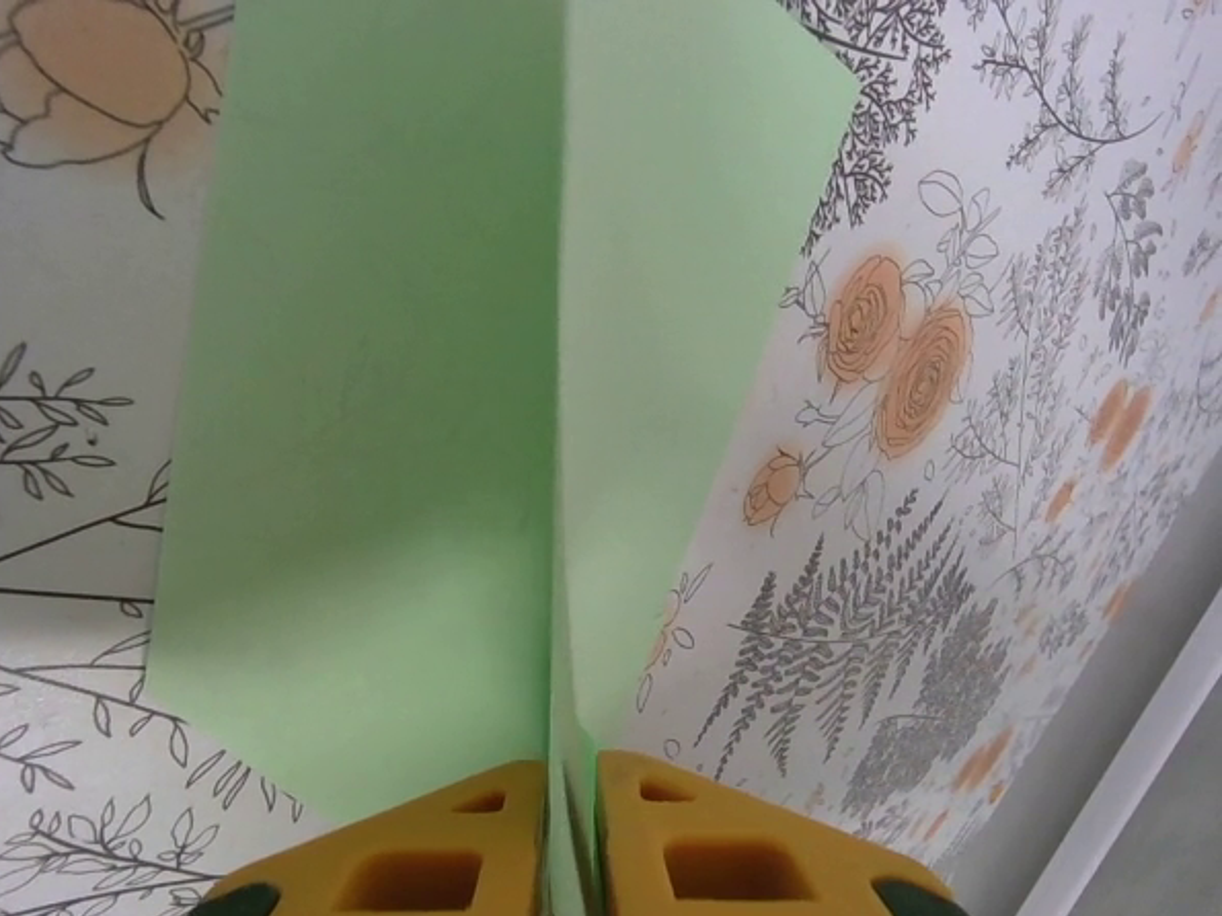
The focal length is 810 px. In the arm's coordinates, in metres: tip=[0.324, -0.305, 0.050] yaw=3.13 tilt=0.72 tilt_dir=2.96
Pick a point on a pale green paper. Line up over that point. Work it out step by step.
Pale green paper: at (352, 617)
Going straight down, the gripper lands at: (402, 632)
Error right in the picture ≈ -0.006 m
Error up in the picture ≈ 0.006 m
Picture right, in the arm's axes = (cos(yaw), sin(yaw)) = (cos(3.13), sin(3.13)) = (-1.000, 0.012)
Picture up, in the arm's axes = (-sin(yaw), cos(yaw)) = (-0.012, -1.000)
Move = error right × picture right + error up × picture up = -0.006 × (-1.000, 0.012) + 0.006 × (-0.012, -1.000) = (0.006, -0.006) m
New position = tip + move = (0.324, -0.305) + (0.006, -0.006) = (0.330, -0.311) m
Length of the move = √(0.006² + (-0.006)²) = 0.008 m
Lined up already (within 0.02 m)? 0.008 < 0.02, so yes
